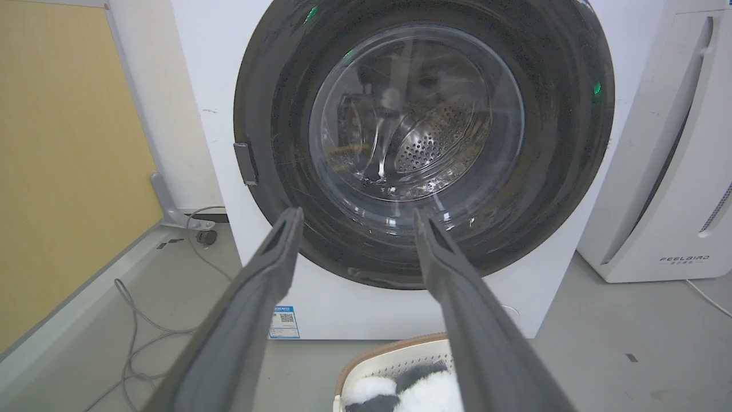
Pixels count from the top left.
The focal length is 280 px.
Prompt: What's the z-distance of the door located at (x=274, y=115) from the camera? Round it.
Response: 37 cm

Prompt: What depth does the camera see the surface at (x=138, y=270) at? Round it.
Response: 90 cm

